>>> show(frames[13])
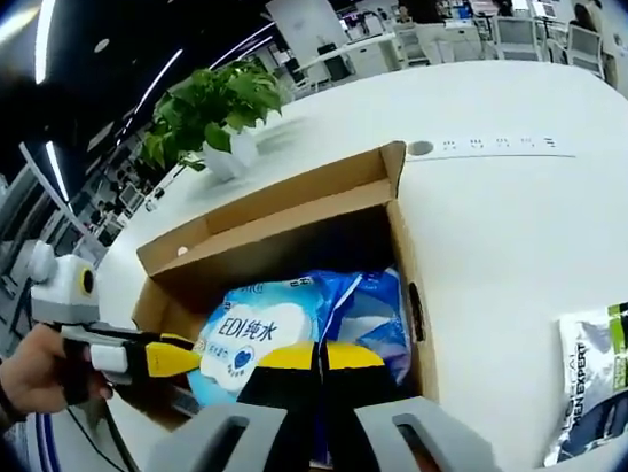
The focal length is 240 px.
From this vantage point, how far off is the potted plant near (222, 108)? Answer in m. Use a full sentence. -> As far as I can tell, the potted plant near (222, 108) is 0.452m from the camera.
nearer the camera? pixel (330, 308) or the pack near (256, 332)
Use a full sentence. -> The nearer to the camera, of pixel (330, 308) and the pack near (256, 332), is pixel (330, 308).
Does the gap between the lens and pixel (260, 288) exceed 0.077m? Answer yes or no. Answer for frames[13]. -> yes
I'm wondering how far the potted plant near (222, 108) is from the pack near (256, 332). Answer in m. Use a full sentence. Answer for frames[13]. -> Measured point to point, the pack near (256, 332) and the potted plant near (222, 108) are 0.489m apart.
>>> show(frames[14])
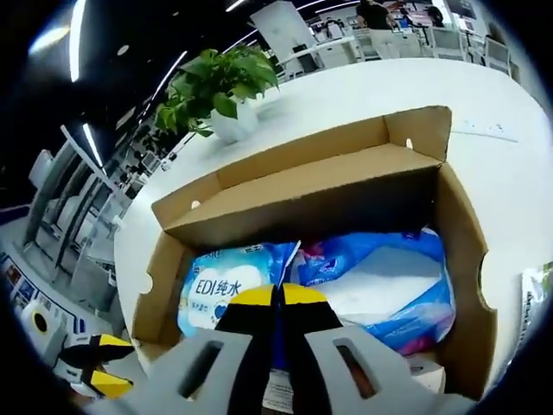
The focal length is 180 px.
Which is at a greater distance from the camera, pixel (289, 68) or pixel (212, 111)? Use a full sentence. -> Of the pair pixel (289, 68) and pixel (212, 111), the one farther out is pixel (289, 68).
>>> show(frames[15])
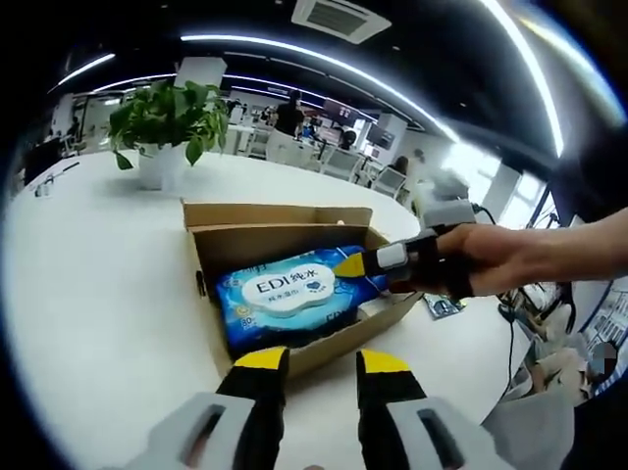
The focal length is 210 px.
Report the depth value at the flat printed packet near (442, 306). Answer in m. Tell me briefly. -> The flat printed packet near (442, 306) sits 0.389m from the camera.
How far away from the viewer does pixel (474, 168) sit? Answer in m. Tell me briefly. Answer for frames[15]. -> Pixel (474, 168) is at a depth of 3.382m.
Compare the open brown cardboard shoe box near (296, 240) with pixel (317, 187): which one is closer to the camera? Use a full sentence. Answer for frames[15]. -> Comparing how far the open brown cardboard shoe box near (296, 240) and pixel (317, 187) are from the camera, the nearer is the open brown cardboard shoe box near (296, 240).
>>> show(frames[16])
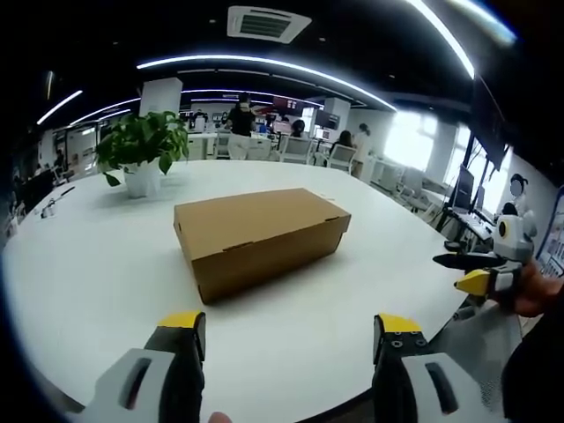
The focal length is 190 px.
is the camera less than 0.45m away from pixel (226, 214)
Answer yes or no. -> yes
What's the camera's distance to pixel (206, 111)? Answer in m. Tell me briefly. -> The picture puts pixel (206, 111) at a depth of 4.620m.
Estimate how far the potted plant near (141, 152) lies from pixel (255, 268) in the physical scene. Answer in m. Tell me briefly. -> Pixel (255, 268) and the potted plant near (141, 152) are 0.490m apart.
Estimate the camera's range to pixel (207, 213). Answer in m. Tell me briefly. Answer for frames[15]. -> Along the camera's viewing axis, pixel (207, 213) is 0.313m out.
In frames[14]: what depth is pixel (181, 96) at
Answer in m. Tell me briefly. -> The depth of pixel (181, 96) is 0.377m.
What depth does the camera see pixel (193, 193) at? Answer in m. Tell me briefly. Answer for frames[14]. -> The distance between the lens and pixel (193, 193) is 0.267m.
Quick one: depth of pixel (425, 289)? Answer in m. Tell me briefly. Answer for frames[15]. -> Pixel (425, 289) is at a depth of 0.217m.
